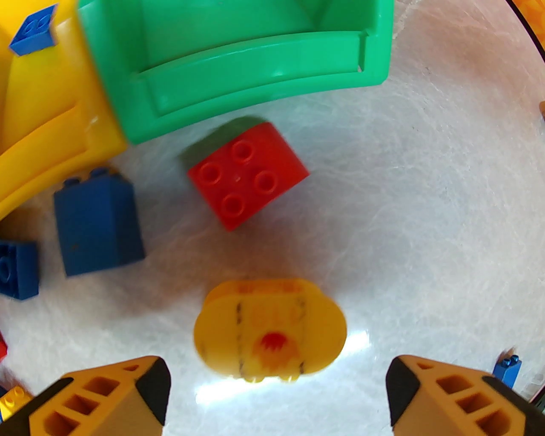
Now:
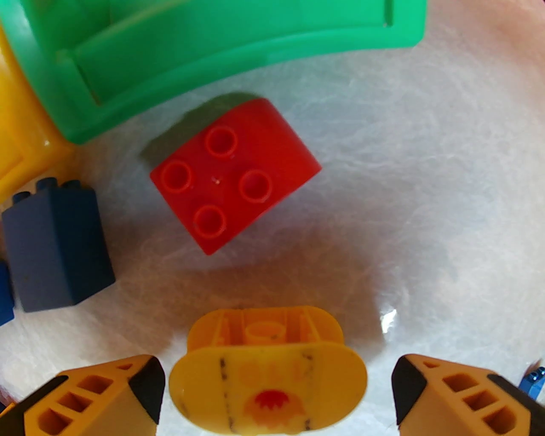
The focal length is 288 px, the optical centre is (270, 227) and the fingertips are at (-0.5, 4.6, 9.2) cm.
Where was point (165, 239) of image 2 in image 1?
[191, 223]
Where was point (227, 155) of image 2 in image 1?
[247, 160]
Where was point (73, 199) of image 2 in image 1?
[121, 187]
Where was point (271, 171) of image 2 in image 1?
[276, 172]
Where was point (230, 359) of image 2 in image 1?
[244, 304]
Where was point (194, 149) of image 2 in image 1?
[223, 155]
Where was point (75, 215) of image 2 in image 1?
[122, 199]
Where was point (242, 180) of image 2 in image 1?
[256, 178]
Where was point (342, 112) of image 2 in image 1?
[326, 133]
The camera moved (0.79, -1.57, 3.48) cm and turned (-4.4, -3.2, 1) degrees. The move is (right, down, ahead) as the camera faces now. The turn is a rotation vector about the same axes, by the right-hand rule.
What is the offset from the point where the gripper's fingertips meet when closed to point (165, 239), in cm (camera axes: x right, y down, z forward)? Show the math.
Same point in image 1: (191, 223)
Lens distortion: small
Without the rotation = (191, 223) rotated by (4.4, 3.2, -1) degrees = (208, 202)
Shift in x = 208 - 165 = 43 px
Pixels from centre = 208 - 270 = -62 px
Depth = (focal length * move right - pixels from centre * move ahead) / shift = (288 * 0.79 - (-62) * 3.48) / 43 = (227.52 - (-215.76)) / 43 = 443.28 / 43 = 10.3 cm
Right of the camera: about -4.0 cm
Down from the camera: about 0.4 cm
Offset = (right, down, depth) - fingertips = (-4.0, 0.4, 10.3) - (-0.5, 4.6, 9.2) = (-3.5, -4.2, 1.1) cm
Is that point where the fingertips would close? no
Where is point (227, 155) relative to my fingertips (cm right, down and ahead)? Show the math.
Same point in image 1: (247, 160)
Lens distortion: small
Without the rotation = (247, 160) rotated by (4.4, 3.2, -1) degrees = (261, 137)
Shift in x = 261 - 227 = 34 px
Pixels from centre = 261 - 270 = -9 px
Depth = (focal length * move right - pixels from centre * move ahead) / shift = (288 * 0.79 - (-9) * 3.48) / 34 = (227.52 - (-31.32)) / 34 = 258.84 / 34 = 7.6 cm
Right of the camera = (x - centre x) * depth / focal length = (227 - 270) * 7.6 / 288 = -1.1 cm
Down from the camera = (y - centre y) * depth / focal length = (155 - 227) * 7.6 / 288 = -1.9 cm
Offset = (right, down, depth) - fingertips = (-1.1, -1.9, 7.6) - (-0.5, 4.6, 9.2) = (-0.6, -6.5, -1.6) cm
Is that point where the fingertips would close? no
